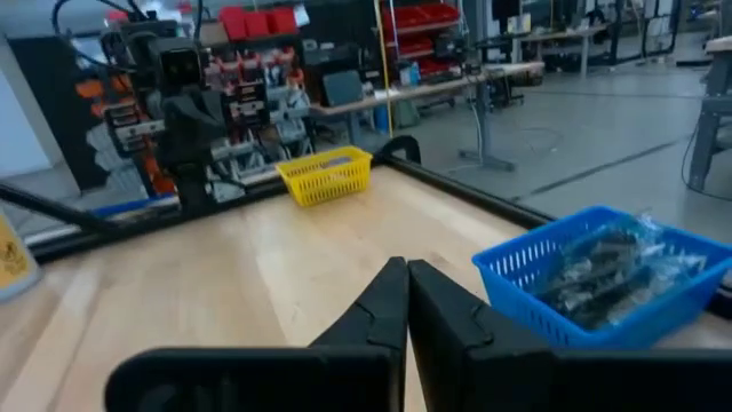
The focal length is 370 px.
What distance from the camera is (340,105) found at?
7.078 ft

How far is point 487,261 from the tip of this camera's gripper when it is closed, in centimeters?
21.2

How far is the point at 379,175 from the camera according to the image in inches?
28.26

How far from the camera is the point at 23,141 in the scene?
3.198 metres

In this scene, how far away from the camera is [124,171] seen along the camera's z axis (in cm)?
184.8

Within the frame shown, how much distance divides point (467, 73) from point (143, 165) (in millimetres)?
2076

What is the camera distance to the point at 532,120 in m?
3.893

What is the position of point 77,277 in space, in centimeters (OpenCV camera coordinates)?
(-39.5, 9.6, 50.2)

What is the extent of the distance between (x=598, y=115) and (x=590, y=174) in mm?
1633

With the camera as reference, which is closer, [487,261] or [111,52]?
[487,261]

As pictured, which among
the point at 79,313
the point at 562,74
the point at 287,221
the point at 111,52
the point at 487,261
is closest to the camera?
the point at 487,261

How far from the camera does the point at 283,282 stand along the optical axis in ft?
1.393

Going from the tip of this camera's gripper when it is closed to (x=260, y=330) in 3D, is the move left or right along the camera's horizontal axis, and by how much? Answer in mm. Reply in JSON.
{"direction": "left", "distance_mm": 112}

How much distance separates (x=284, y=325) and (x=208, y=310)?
0.317 ft

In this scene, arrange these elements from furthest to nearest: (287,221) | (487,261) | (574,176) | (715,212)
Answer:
(574,176), (715,212), (287,221), (487,261)

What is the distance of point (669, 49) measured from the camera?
15.469 ft

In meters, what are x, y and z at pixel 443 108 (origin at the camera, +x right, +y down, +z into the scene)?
(1.060, -1.363, 5.121)

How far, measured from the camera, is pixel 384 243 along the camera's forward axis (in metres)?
0.473

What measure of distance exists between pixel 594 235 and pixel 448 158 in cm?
306.0

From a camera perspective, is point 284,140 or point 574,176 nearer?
point 284,140

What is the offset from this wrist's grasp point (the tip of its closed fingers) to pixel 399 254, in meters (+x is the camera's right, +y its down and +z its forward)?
(0.029, 0.038, 0.336)

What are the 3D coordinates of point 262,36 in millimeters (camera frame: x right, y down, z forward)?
(-533, -878, 1898)

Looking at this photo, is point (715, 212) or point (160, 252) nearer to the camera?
point (160, 252)

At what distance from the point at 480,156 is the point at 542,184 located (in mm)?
730

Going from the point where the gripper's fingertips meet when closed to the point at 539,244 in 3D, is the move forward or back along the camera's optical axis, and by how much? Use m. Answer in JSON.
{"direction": "forward", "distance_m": 0.208}

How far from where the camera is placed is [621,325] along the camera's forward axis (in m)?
0.216

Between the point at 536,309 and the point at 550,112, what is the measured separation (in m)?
4.364
